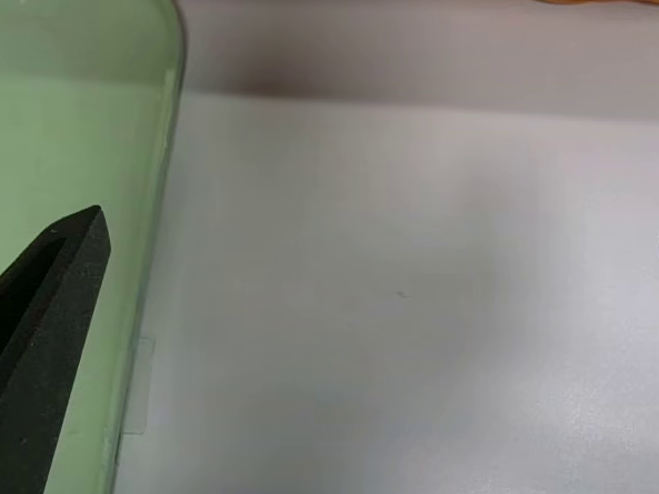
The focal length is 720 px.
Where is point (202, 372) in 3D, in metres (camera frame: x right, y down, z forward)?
(-0.041, 0.040, 0.230)

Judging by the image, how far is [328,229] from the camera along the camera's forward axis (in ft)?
0.77

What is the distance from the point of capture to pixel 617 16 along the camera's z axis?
239mm

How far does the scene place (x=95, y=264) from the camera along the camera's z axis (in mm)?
109

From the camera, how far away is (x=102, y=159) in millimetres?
246

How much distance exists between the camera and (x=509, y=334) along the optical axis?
222 millimetres

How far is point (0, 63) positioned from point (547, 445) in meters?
0.23

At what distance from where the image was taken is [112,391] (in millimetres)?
229

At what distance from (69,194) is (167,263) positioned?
4.2 centimetres

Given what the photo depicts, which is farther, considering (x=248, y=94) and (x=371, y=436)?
(x=248, y=94)

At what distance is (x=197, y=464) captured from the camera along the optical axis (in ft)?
0.73

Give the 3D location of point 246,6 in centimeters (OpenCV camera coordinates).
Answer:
(-2.9, -8.4, 25.4)

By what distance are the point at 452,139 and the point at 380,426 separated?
0.10 metres

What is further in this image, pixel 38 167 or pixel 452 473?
pixel 38 167

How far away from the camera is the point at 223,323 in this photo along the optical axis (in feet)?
0.76

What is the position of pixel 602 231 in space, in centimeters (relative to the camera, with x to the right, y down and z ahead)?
(8.5, -0.5, 22.5)

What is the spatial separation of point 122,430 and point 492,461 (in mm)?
116

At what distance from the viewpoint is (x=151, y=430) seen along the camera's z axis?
0.747 feet

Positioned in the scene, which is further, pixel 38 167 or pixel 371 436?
pixel 38 167

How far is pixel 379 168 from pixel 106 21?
0.11 meters

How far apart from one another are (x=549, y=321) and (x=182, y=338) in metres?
0.12
